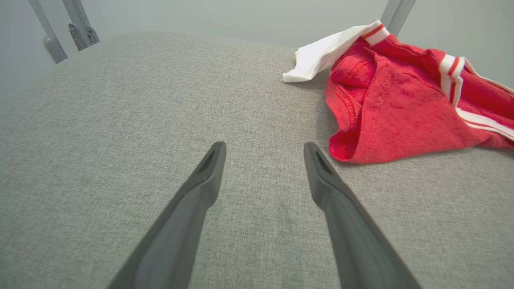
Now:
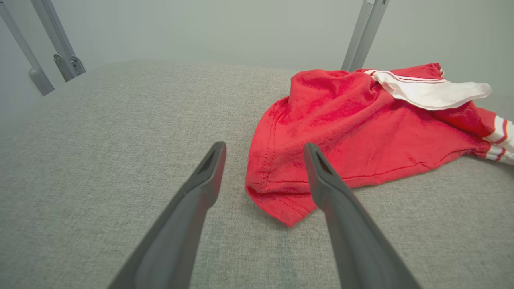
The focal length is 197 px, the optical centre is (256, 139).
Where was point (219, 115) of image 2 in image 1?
[243, 91]
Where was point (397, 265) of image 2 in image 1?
on the gripper
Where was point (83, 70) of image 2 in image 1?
[97, 41]
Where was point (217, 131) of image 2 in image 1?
[243, 108]
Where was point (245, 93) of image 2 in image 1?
[270, 71]
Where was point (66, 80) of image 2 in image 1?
[79, 49]
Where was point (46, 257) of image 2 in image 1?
[63, 225]
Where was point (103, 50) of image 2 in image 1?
[118, 22]
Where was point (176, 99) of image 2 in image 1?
[198, 72]
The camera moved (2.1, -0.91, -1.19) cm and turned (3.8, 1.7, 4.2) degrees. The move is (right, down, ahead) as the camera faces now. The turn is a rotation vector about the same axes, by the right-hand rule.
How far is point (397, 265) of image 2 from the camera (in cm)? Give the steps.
In image 1: it moves with the camera, so can't triangulate
Depth: about 5.2 cm
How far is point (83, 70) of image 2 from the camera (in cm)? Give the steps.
In image 1: (97, 41)
Lens distortion: too large to triangulate
Depth: about 71.8 cm
